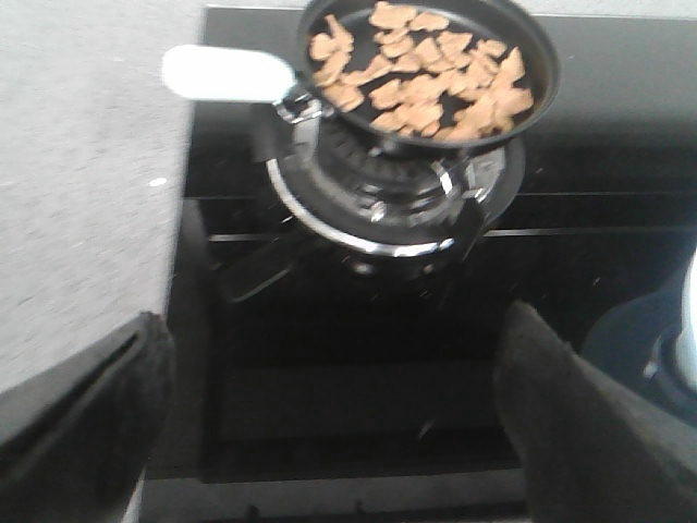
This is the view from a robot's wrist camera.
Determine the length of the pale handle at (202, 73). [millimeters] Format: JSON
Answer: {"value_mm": 66}
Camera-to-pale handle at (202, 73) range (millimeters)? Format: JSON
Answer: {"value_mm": 255}
